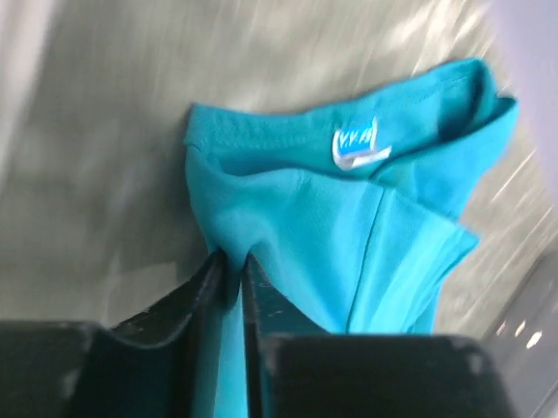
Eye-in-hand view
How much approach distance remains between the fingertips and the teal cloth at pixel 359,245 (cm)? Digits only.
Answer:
3.7
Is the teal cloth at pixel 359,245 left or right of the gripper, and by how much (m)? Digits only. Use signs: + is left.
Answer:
-0.066
